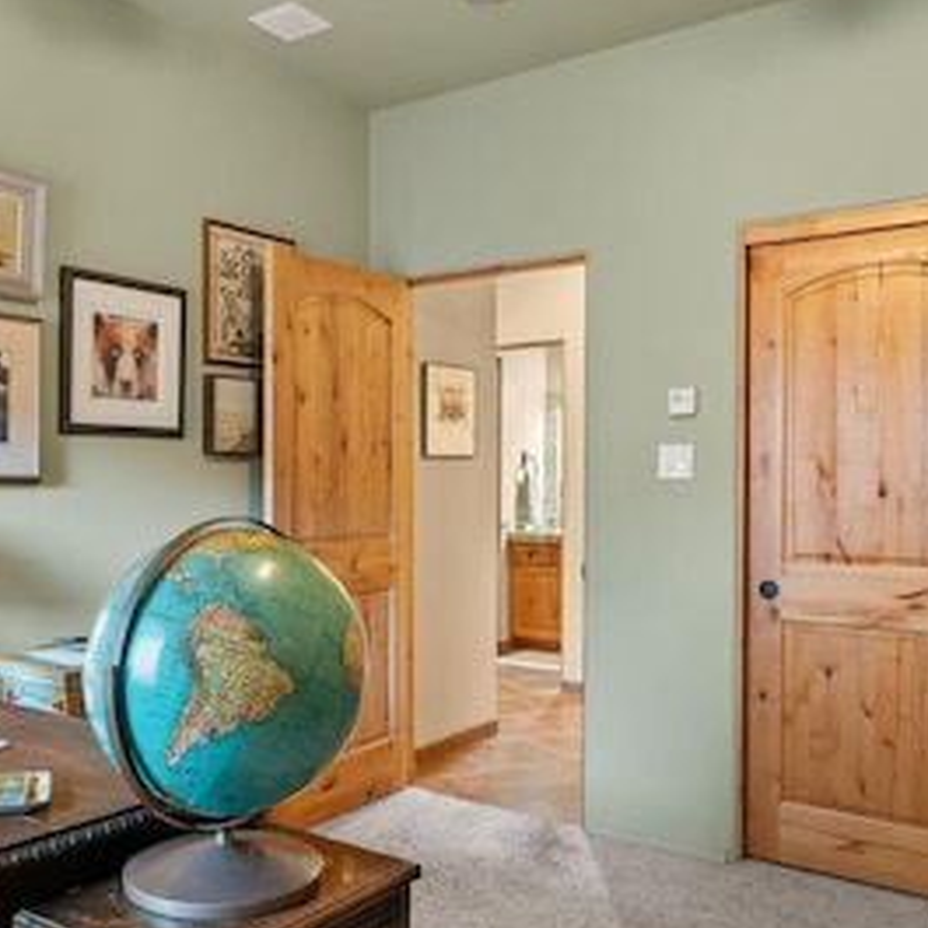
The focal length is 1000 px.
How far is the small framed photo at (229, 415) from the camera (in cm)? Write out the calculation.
Opposite edges: (232, 372), (232, 458)
Real span ≈ 32.7 cm
Apparent span = 458 - 372 = 86 px
Depth = focal length * real span / apparent span = 1000 * 32.7 / 86 = 380.2 cm
